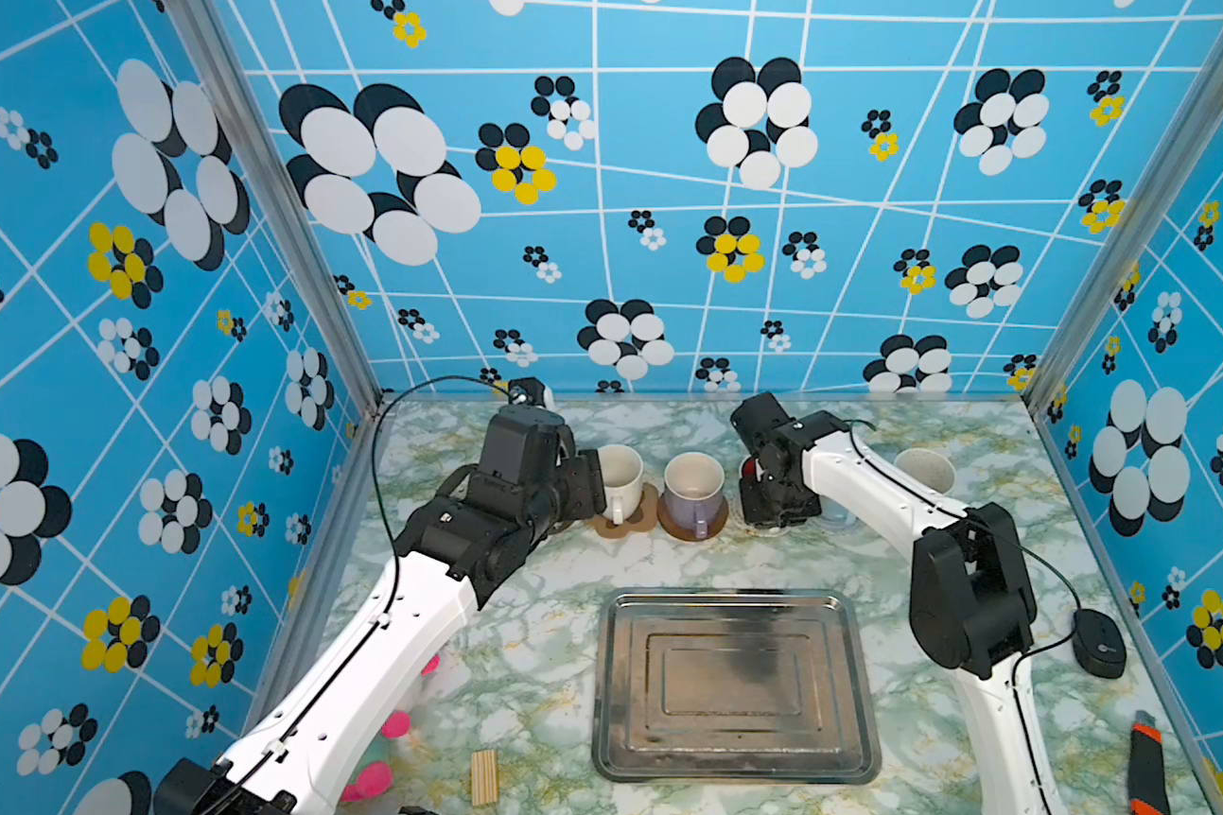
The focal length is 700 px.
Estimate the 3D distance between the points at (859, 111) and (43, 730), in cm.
110.1
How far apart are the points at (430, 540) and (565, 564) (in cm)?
50.3
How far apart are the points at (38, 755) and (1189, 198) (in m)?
1.427
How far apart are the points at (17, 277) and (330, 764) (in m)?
0.517
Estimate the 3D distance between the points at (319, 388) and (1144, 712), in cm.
125.9
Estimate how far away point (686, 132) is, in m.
0.917
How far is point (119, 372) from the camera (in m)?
0.705
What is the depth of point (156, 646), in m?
0.758
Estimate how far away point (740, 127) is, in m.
0.912
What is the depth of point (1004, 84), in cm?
86.7
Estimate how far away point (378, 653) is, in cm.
46.4
